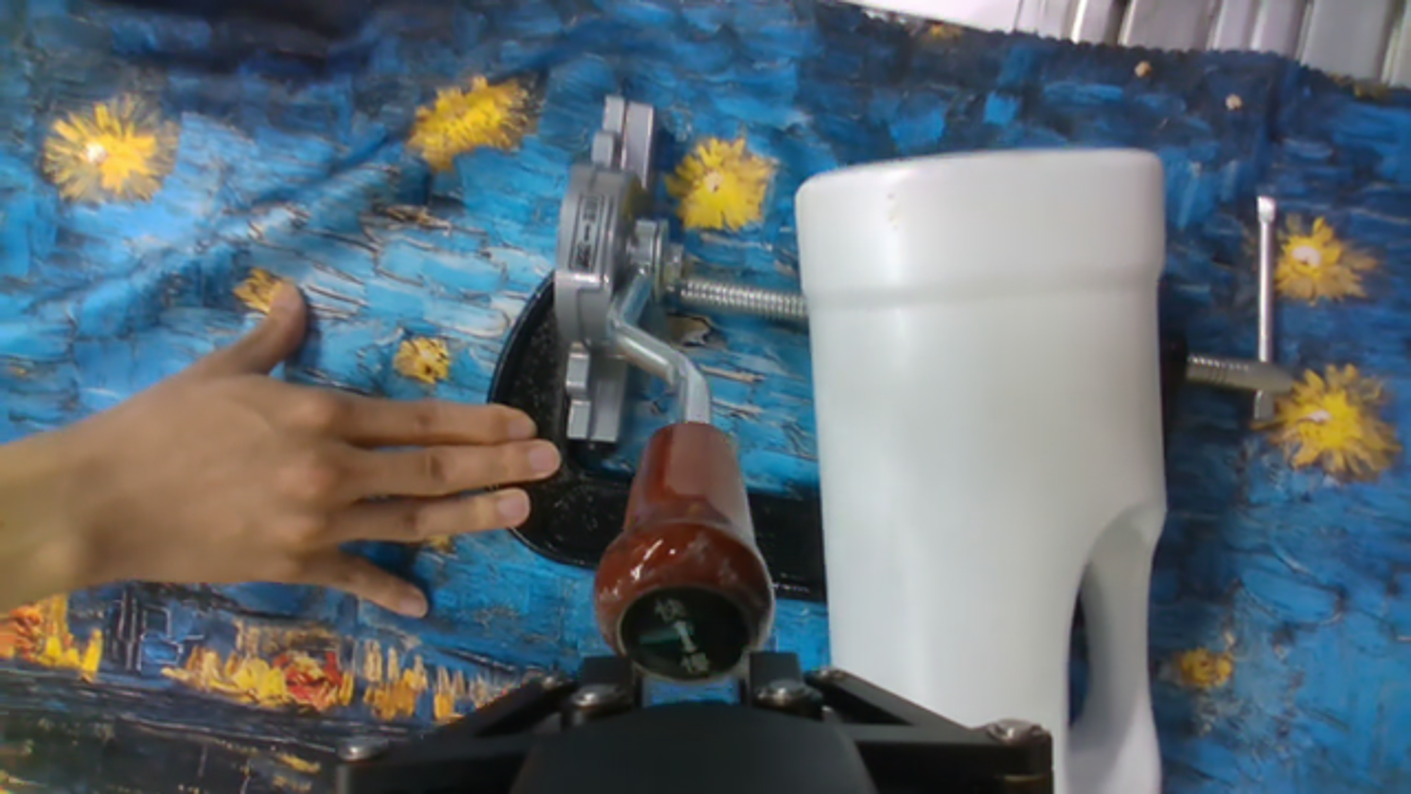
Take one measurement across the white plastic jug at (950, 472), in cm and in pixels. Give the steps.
Real size ≈ 12.0 cm
Edges: (820, 473), (1162, 471)
Size in the image = √((1162 − 820)² + (473 − 471)²) = 342 px
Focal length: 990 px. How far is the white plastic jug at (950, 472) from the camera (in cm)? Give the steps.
Distance = focal length × real size / size in the image = 990 × 12.0 / 342 = 34.7 cm
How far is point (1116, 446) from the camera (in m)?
0.34
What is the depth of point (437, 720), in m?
0.45
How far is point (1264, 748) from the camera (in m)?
0.43
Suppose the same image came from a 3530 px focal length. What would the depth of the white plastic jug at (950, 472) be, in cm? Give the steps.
Distance = focal length × real size / size in the image = 3530 × 12.0 / 342 = 123.9 cm
